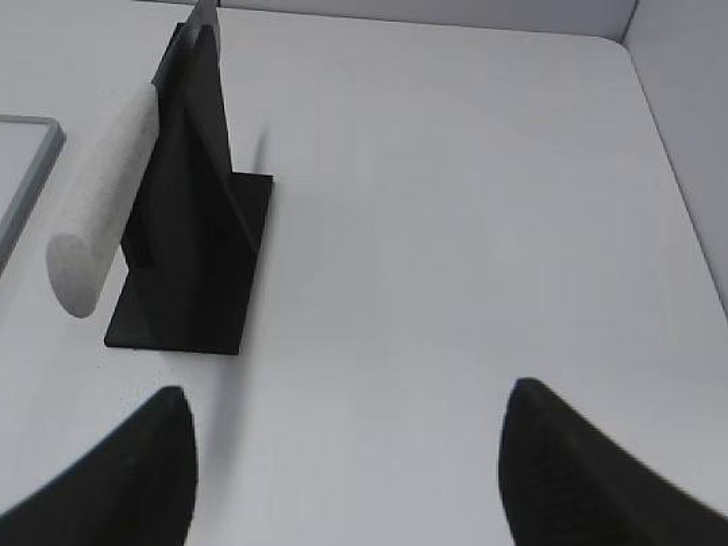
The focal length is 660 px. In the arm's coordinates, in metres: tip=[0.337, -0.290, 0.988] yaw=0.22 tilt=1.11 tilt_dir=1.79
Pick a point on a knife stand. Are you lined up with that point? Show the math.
Knife stand: pixel (196, 230)
Where the gripper would land if it went straight down: below the image
Error right in the image ≈ -0.088 m
Error up in the image ≈ 0.225 m
Image right, in the arm's axes = (cos(yaw), sin(yaw)) = (cos(0.22), sin(0.22)) = (0.976, 0.218)
Image up, in the arm's axes = (-sin(yaw), cos(yaw)) = (-0.218, 0.976)
Move = error right × image right + error up × image up = -0.088 × (0.976, 0.218) + 0.225 × (-0.218, 0.976) = (-0.135, 0.200) m
Goal = tip + move = (0.337, -0.290) + (-0.135, 0.200) = (0.202, -0.090) m
Length of the move = √((-0.135)² + 0.200²) = 0.241 m
Lined up (within 0.02 m)? 0.241 ≥ 0.02, so no
